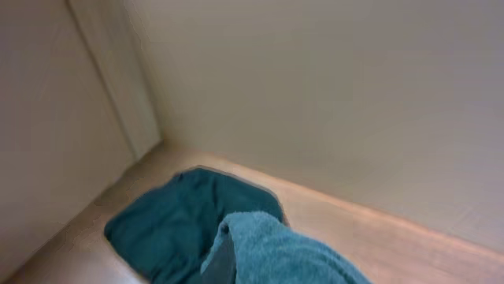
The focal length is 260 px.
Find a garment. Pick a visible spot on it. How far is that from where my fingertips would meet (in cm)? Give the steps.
Where the fingertips would meet: pixel (249, 232), depth ~ 9.5 cm
Garment: pixel (161, 233), depth ~ 48.4 cm
Forward = object depth - fingertip depth = 48.4 - 9.5 = 38.9 cm
Right of the fingertips ~ -17.1 cm
Down from the fingertips ~ 13.9 cm
Total distance = sqrt(forward**2 + right**2 + down**2) = sqrt(38.9**2 + (-17.1)**2 + 13.9**2) = 44.7 cm
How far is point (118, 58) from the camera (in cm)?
63.7
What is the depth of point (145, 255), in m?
0.454
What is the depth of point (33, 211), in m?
0.557
